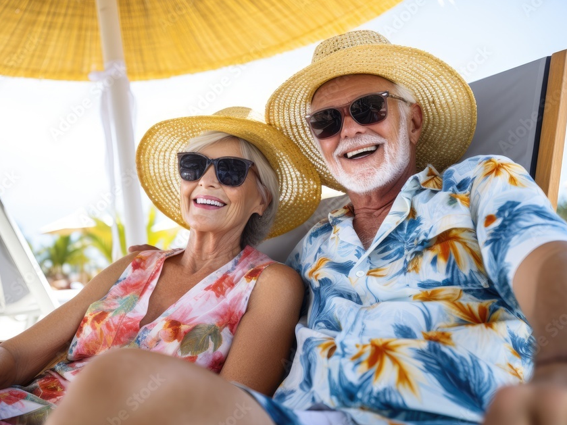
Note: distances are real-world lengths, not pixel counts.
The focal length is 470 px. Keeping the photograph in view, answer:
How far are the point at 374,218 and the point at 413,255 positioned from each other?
1.50 feet

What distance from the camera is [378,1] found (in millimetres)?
3792

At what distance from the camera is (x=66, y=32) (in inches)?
157

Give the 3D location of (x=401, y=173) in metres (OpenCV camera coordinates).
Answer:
(0.51, -0.17, 2.05)

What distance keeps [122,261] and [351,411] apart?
1408 mm

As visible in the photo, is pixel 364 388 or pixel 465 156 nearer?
pixel 364 388

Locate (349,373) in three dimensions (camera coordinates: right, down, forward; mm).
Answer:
(185, 452, 1317)

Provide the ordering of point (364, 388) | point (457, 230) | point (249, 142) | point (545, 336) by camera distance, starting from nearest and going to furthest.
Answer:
point (545, 336), point (364, 388), point (457, 230), point (249, 142)

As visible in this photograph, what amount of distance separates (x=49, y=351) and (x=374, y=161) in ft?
5.27

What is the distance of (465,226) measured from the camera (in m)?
1.51

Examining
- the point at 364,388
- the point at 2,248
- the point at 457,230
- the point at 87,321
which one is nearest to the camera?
the point at 364,388

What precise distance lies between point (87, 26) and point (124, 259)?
270 centimetres

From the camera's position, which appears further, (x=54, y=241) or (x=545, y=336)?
(x=54, y=241)

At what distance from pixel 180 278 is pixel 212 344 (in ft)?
1.64

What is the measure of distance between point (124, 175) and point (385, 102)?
2156mm

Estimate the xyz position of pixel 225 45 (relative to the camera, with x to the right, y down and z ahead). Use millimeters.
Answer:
(-528, -1512, 4227)

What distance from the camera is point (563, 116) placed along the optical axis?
6.23 ft

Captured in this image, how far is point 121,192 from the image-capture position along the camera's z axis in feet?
11.2

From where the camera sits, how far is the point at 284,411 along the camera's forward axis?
1.13m

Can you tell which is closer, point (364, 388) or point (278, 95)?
point (364, 388)

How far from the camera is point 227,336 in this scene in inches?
69.7

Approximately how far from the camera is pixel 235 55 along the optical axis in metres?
4.27

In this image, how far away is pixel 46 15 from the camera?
3.83m
